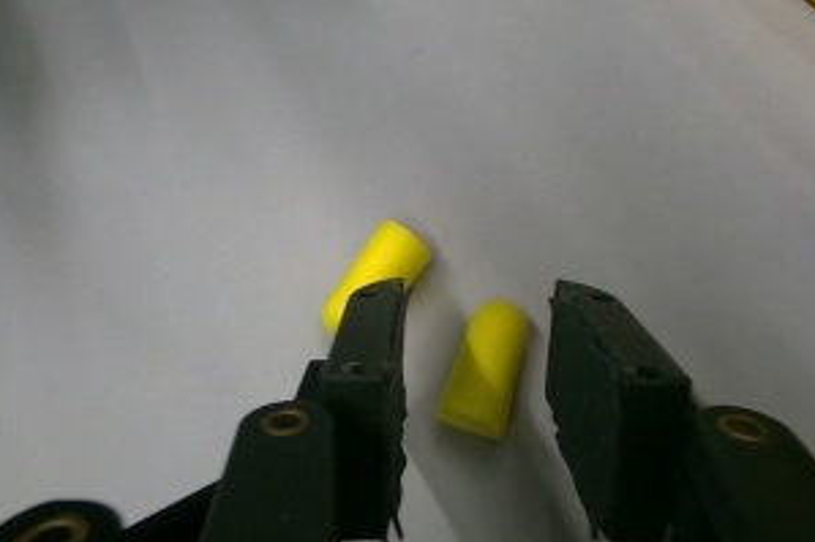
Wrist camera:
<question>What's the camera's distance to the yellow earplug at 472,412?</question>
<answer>About 0.101m</answer>
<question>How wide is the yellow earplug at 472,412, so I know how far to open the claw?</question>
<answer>About 0.011m</answer>
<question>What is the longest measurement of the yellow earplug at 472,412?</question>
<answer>About 0.025m</answer>
